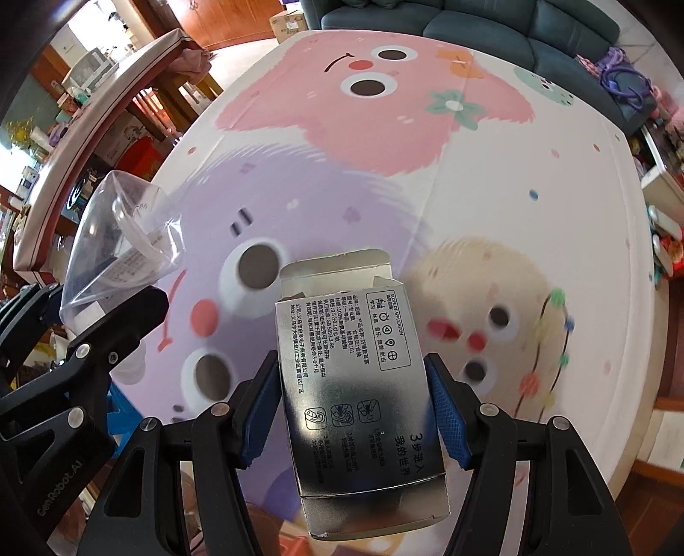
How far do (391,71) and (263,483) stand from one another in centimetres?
41.6

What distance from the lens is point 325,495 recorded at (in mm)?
74

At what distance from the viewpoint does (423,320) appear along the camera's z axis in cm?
16.5

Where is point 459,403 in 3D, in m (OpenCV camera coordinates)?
(0.036, 0.037, 0.077)

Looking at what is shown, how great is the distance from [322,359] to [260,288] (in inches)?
3.81

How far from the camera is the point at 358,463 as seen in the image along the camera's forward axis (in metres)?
0.080

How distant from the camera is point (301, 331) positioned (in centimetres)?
10.4

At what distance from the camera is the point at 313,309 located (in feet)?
0.358

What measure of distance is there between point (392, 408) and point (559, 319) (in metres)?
0.163

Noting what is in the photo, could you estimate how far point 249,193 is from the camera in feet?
0.637

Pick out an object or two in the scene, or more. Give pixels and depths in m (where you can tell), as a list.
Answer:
- plastic bag [115,248]
- silver cardboard box [359,385]: 0.096 m

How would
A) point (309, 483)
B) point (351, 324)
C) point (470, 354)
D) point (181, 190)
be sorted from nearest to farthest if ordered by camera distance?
1. point (309, 483)
2. point (351, 324)
3. point (470, 354)
4. point (181, 190)

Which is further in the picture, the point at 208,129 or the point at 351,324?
the point at 208,129

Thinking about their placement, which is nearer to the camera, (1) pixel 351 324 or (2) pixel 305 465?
(2) pixel 305 465

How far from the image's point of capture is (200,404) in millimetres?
159

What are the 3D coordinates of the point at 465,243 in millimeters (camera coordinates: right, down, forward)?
(81, -35, 173)

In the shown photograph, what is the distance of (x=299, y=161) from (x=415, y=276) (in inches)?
5.26

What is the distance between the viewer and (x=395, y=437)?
0.281ft
